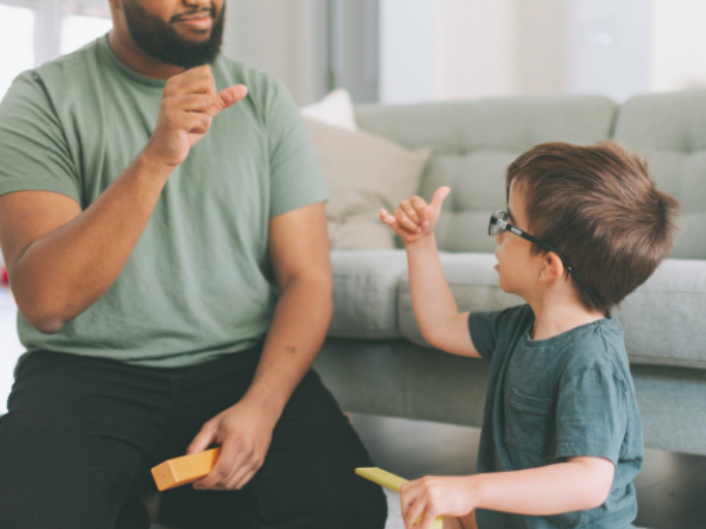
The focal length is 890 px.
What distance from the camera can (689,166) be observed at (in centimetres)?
188

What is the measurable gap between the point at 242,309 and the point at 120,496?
31 centimetres

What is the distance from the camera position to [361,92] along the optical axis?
15.7 feet

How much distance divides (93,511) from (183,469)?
12 centimetres

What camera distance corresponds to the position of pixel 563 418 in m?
0.85

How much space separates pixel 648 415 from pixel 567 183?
0.57 metres

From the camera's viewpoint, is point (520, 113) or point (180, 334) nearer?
point (180, 334)

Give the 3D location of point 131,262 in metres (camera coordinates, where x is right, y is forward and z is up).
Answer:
(-0.30, 1.25, 0.00)

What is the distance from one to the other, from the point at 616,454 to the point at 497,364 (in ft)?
0.74

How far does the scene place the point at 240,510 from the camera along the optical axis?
3.92 ft

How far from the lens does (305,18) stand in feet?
15.8

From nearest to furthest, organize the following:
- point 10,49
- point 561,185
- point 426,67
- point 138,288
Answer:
1. point 561,185
2. point 138,288
3. point 426,67
4. point 10,49

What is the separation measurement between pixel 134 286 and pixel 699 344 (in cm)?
79

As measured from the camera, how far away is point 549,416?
0.90 meters

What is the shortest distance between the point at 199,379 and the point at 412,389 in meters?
0.48

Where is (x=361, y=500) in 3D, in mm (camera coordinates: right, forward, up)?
(12, 1171, -310)

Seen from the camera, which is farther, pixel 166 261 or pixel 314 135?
pixel 314 135

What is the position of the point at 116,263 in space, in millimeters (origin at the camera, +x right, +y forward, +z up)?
(-282, 1106, 1)

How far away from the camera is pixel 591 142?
2.01 m

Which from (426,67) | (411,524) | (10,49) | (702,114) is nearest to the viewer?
(411,524)

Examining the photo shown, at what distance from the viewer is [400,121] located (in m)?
2.41

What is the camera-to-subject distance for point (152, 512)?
1.45 meters

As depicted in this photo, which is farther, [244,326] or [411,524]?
[244,326]
